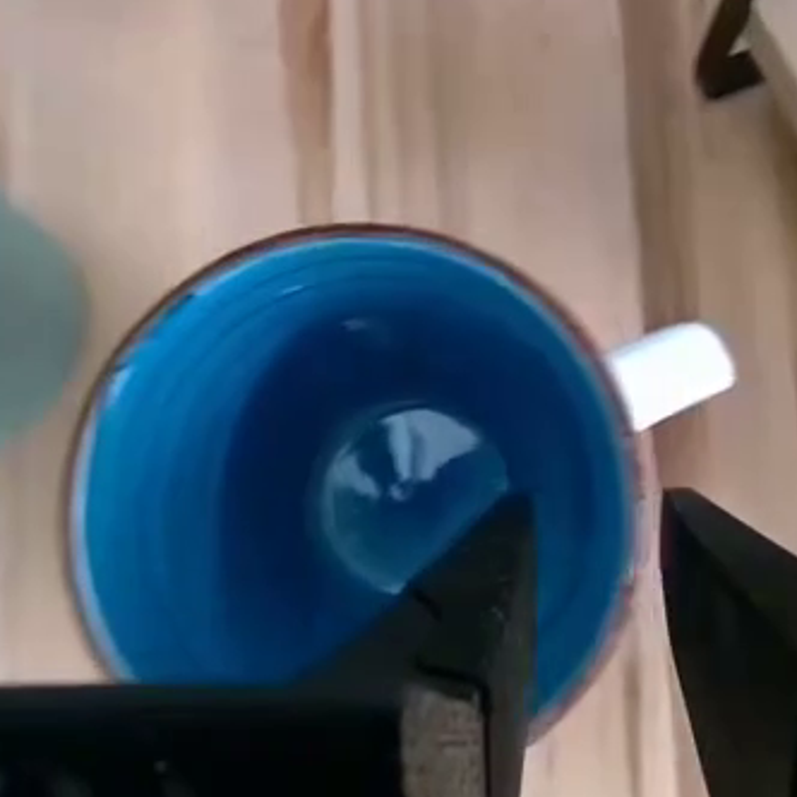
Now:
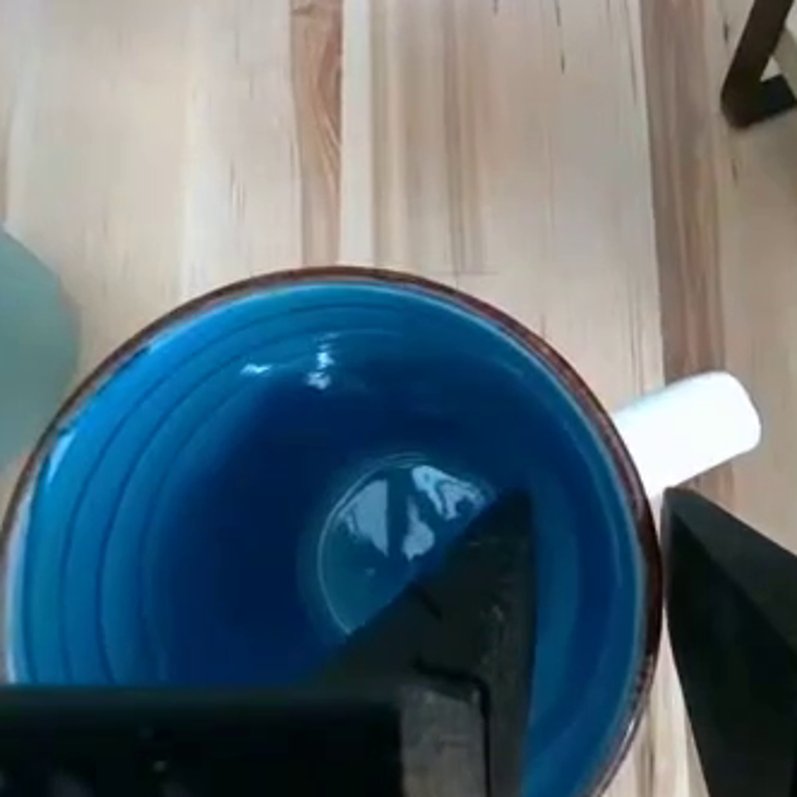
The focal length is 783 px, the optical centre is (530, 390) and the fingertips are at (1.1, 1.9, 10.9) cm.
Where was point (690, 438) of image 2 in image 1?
[669, 381]
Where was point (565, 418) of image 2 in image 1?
[564, 363]
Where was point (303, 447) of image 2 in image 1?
[317, 398]
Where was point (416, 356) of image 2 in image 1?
[424, 307]
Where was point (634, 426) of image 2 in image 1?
[622, 371]
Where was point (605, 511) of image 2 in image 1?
[597, 450]
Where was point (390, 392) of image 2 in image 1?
[398, 343]
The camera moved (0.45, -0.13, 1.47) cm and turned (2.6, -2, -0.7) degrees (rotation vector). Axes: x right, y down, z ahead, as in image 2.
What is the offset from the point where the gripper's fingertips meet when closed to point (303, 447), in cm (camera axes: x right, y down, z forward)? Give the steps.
Same point in image 1: (317, 398)
Lens distortion: small
Corrected for the turn = (317, 398) rotated by (-2.6, 2, 0.7) degrees = (346, 431)
Disparity in x = 346 - 303 = 43 px
Pixels from centre = 346 - 530 = -184 px
Depth = (focal length * move right - pixels from centre * move ahead) / disparity = (783 * 0.45 - (-184) * 1.47) / 43 = (352.35 - (-270.48)) / 43 = 622.83 / 43 = 14.5 cm
Right of the camera = (x - centre x) * depth / focal length = (303 - 530) * 14.5 / 783 = -4.2 cm
Down from the camera = (y - centre y) * depth / focal length = (447 - 390) * 14.5 / 783 = 1.1 cm
From the fingertips = (right, down, depth) - fingertips = (-4.2, 1.1, 14.5) - (1.1, 1.9, 10.9) = (-5.3, -0.8, 3.6) cm
Is that point where the fingertips would close? no
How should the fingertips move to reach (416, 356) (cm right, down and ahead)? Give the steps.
Same point in image 1: (424, 307)
Lens distortion: small
Corrected for the turn = (424, 307) rotated by (-2.6, 2, 0.7) degrees = (453, 342)
Disparity in x = 453 - 416 = 37 px
Pixels from centre = 453 - 530 = -77 px
Depth = (focal length * move right - pixels from centre * move ahead) / disparity = (783 * 0.45 - (-77) * 1.47) / 37 = (352.35 - (-113.19)) / 37 = 465.54 / 37 = 12.6 cm
Right of the camera = (x - centre x) * depth / focal length = (416 - 530) * 12.6 / 783 = -1.8 cm
Down from the camera = (y - centre y) * depth / focal length = (356 - 390) * 12.6 / 783 = -0.5 cm
From the fingertips = (right, down, depth) - fingertips = (-1.8, -0.5, 12.6) - (1.1, 1.9, 10.9) = (-2.9, -2.4, 1.7) cm
Is that point where the fingertips would close? no
